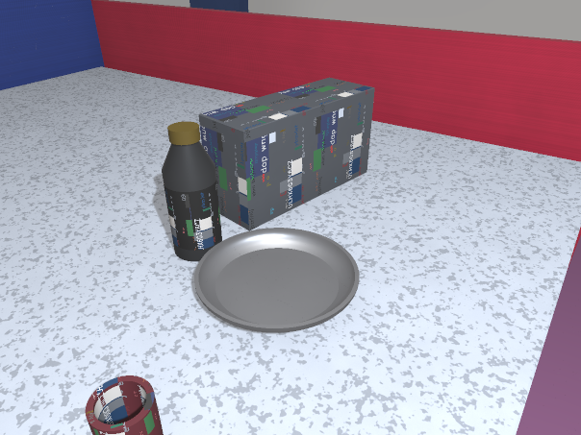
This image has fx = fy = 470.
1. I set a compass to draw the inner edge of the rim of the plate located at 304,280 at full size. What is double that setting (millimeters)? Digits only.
151
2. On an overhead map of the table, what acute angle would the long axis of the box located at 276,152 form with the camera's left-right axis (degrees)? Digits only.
45
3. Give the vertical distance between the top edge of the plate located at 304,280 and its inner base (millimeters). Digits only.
14
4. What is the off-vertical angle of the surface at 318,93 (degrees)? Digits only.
90
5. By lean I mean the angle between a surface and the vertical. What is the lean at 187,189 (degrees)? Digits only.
0
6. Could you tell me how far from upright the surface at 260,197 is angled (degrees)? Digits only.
0
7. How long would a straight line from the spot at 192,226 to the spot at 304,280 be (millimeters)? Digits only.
126
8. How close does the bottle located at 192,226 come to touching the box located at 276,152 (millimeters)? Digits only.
35
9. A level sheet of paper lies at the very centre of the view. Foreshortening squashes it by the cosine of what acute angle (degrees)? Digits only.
59
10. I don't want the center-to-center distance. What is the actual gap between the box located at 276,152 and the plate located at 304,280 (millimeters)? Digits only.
27
